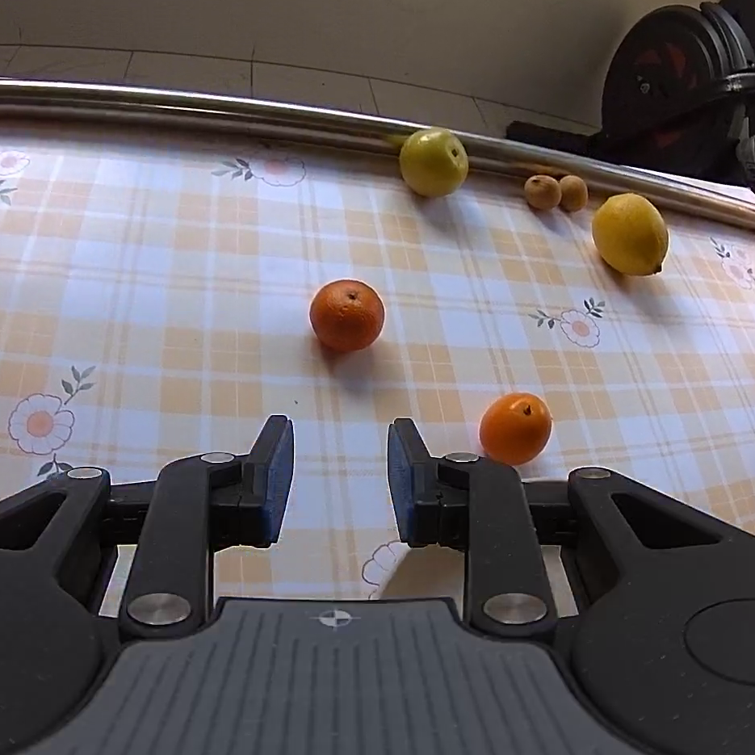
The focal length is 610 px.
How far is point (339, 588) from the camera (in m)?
0.234
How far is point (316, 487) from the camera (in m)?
0.262
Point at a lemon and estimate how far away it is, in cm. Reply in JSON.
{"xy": [628, 228], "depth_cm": 39.4}
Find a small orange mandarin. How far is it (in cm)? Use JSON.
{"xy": [516, 421], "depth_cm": 27.3}
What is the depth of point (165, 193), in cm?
35.9
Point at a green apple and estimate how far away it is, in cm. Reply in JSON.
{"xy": [435, 163], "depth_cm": 39.3}
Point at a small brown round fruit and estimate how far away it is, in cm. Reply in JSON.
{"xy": [543, 188], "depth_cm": 43.2}
